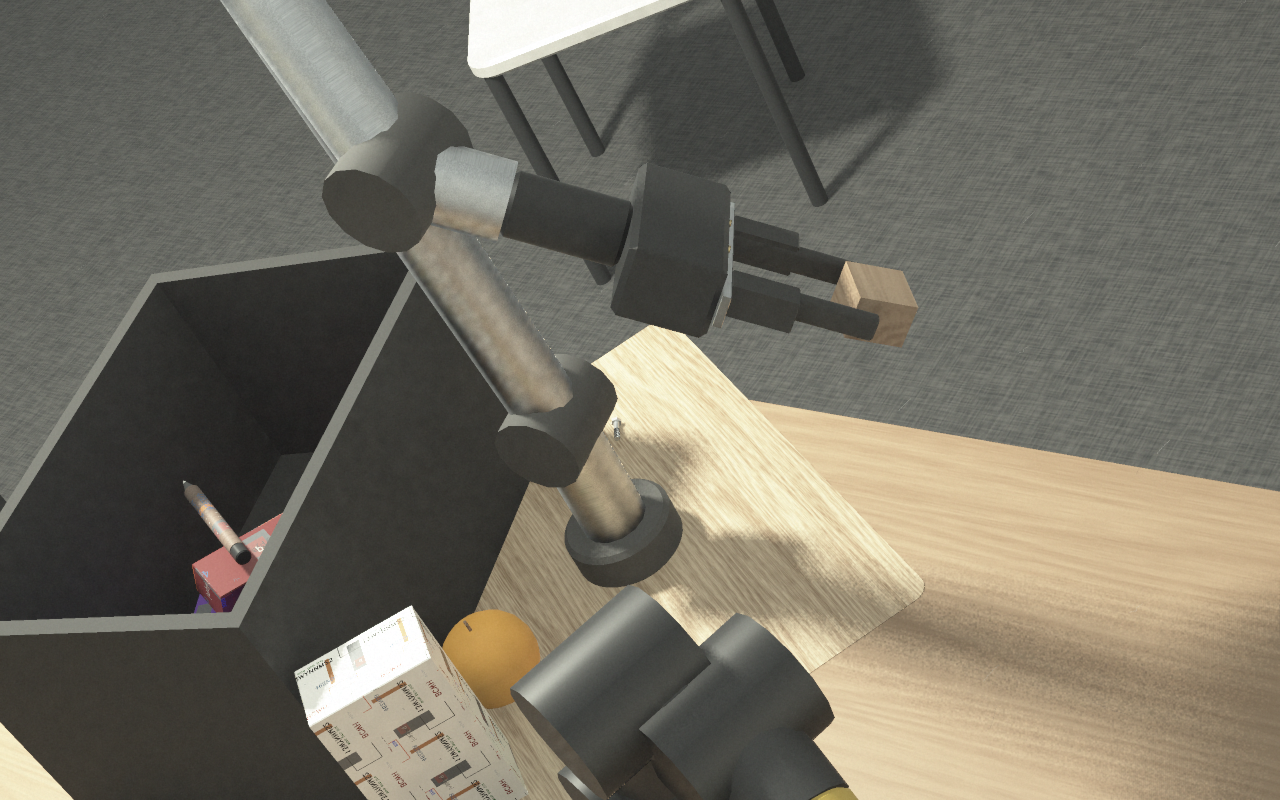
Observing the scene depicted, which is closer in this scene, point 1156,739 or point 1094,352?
point 1156,739

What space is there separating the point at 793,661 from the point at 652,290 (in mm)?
263

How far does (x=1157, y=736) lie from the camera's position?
1328 mm

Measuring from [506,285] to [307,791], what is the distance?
40.8 cm

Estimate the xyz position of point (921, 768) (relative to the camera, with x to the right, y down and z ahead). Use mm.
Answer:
(186, 243, 1384)

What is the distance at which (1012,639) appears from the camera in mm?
1432

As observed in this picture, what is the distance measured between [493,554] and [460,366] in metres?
0.156

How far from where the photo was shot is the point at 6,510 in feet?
5.363

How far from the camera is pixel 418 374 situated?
5.341 ft

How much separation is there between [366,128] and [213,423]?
0.636 m

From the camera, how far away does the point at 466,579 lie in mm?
1665

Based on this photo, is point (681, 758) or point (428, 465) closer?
point (681, 758)

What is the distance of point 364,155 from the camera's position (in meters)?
1.265

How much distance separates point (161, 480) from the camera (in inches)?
70.19

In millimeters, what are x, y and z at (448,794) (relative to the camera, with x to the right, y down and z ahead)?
(-135, 279, 1482)

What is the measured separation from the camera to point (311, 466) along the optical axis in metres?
1.514

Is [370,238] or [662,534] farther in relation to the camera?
[662,534]

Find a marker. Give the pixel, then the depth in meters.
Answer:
[217,524], 1.716 meters
